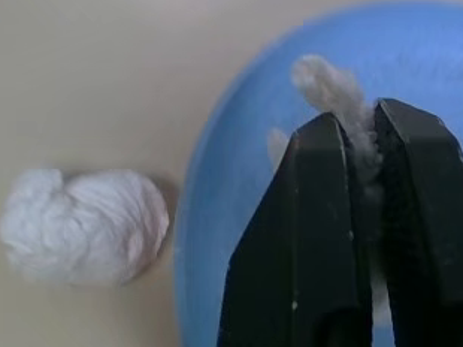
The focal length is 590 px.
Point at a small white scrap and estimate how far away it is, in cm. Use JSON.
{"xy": [88, 228], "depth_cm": 14.5}
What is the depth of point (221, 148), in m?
0.160
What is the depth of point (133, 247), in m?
0.153
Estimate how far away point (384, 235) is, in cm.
7.9
